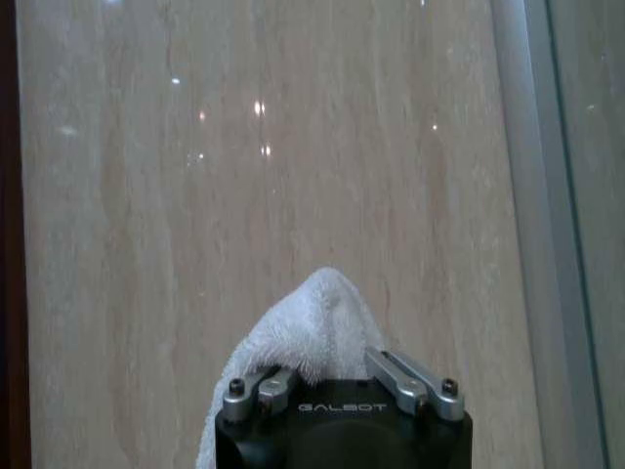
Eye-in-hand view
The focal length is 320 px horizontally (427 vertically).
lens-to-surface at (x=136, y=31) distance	30 centimeters.
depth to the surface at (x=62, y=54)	29 centimeters.
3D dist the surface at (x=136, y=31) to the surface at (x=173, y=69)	5 centimeters.
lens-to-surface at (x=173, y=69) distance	30 centimeters.
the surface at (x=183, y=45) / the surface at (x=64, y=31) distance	11 centimeters.
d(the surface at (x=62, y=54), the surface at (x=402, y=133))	32 centimeters.
